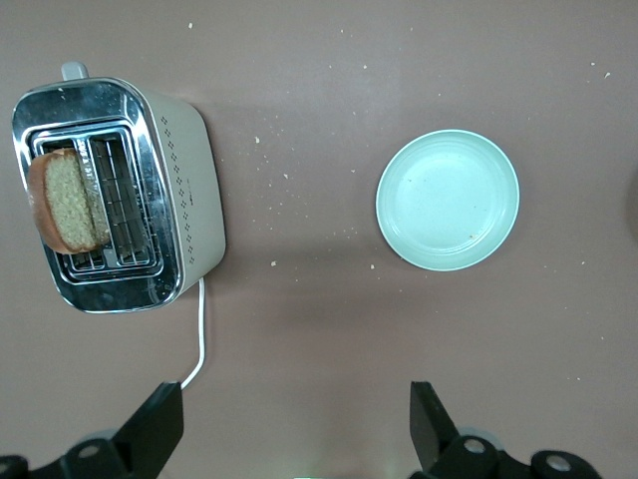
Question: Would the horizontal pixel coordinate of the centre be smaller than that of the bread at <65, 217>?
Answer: no

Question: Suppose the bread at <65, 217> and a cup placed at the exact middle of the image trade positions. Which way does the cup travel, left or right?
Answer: left

